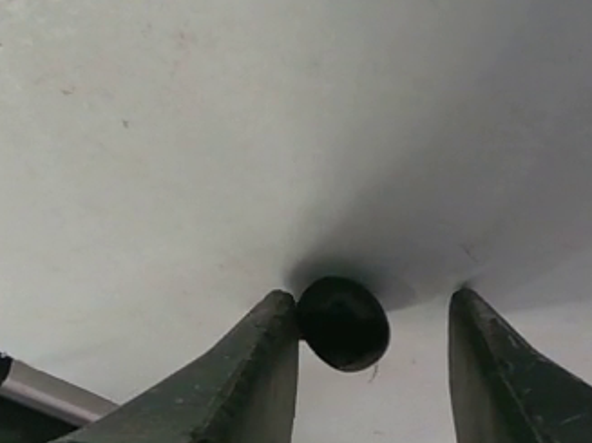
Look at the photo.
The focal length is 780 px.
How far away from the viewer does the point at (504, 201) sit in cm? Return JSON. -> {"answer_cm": 12.0}
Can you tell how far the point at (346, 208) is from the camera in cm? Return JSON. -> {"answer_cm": 12.8}
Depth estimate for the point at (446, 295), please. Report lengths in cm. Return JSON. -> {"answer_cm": 14.7}
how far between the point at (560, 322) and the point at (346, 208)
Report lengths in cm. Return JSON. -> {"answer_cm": 5.4}
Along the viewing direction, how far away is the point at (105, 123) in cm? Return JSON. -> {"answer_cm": 11.8}
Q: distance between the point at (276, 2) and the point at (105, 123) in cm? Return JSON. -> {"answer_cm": 3.7}
